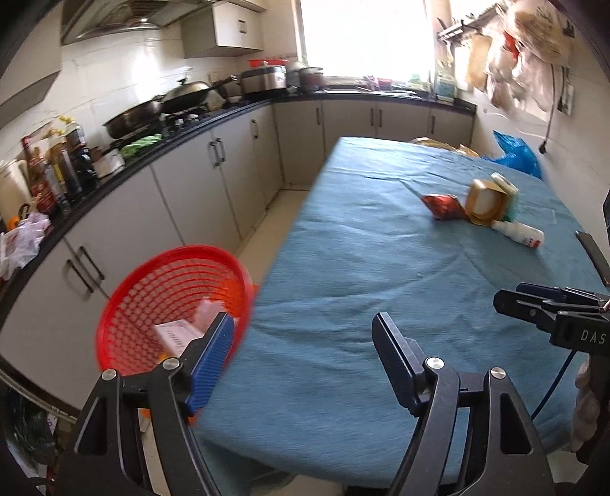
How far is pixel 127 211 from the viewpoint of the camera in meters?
0.580

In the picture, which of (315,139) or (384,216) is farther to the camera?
(315,139)

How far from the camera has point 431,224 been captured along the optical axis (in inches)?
11.50

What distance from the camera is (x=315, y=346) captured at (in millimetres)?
182

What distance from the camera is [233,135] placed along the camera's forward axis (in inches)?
42.77

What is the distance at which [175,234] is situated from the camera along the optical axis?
82.3 centimetres

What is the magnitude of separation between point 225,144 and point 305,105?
0.727m

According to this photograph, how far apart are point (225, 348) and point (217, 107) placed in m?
1.758

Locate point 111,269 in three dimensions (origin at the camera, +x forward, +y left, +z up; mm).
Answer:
(542, 593, -51)

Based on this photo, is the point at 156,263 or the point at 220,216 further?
the point at 220,216

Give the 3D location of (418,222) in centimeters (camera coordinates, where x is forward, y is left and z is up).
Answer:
(29.8, -15.9, 4.4)

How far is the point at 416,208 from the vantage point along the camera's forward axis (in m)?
0.324

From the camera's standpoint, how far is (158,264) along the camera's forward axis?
0.927ft

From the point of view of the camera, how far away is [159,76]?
3.145ft

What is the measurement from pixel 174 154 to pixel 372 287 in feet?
2.823

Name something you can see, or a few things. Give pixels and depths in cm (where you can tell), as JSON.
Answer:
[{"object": "blue-clothed table", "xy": [362, 267], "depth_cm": 24.3}, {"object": "printed white carton", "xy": [177, 336], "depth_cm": 25.9}, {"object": "red mesh plastic basket", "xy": [130, 305]}]

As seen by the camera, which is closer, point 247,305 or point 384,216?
point 247,305

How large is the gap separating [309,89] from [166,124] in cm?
115.1
